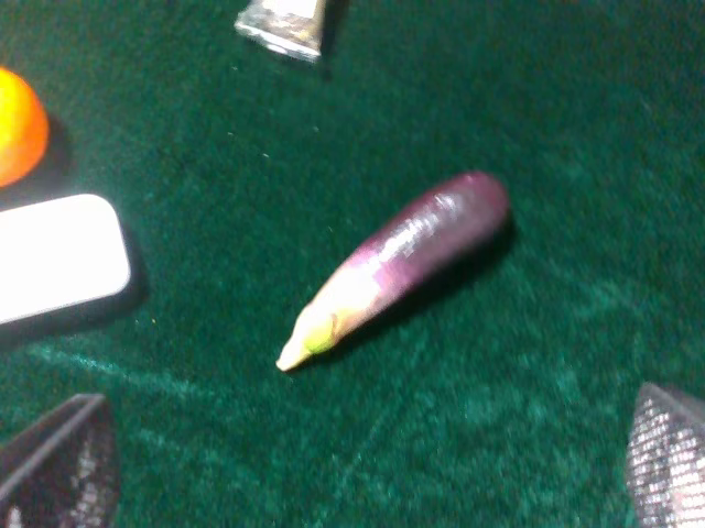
Input: Estimate depth: the spot at (382, 88). Use m. Just the number.
Output: 0.444
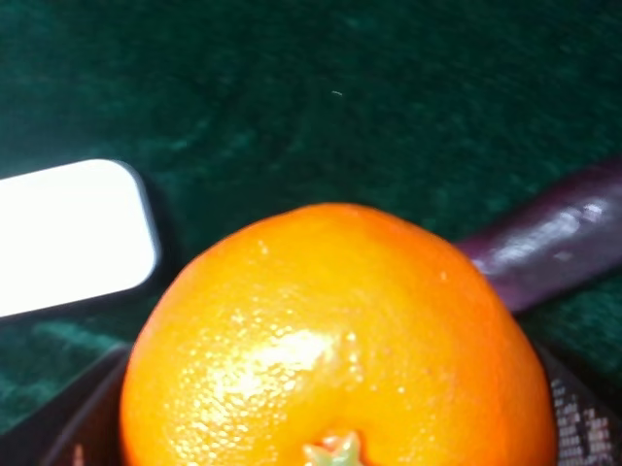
Input: Estimate depth: the spot at (573, 250). Use m. Just the number.
Output: 0.237
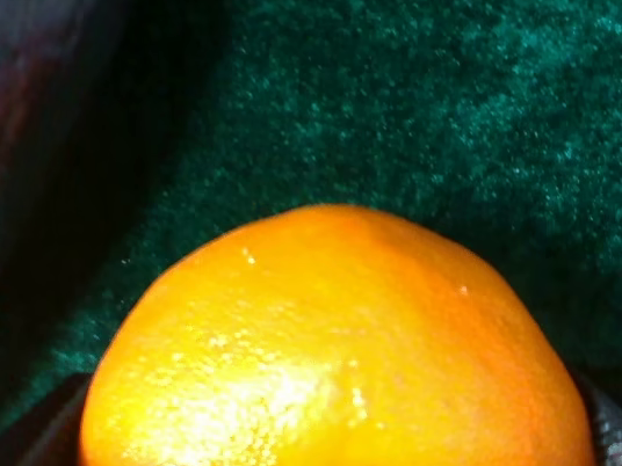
Input: Estimate depth: the spot at (477, 154). Use m. Just the number.
Output: 0.153
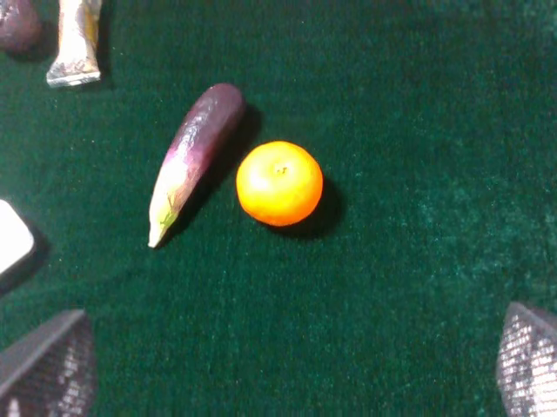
Input: Estimate depth: the spot at (237, 283). Use m. Just the number.
Output: 0.454
